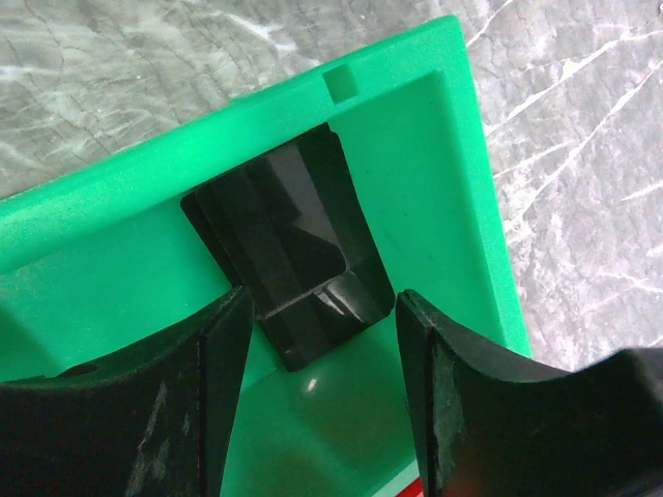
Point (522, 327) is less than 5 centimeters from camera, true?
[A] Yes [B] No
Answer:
B
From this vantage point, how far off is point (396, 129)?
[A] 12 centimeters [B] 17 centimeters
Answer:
A
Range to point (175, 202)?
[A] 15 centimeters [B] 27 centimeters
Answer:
A
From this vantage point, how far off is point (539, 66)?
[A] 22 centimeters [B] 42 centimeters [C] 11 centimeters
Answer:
A
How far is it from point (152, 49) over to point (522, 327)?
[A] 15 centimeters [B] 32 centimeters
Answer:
A
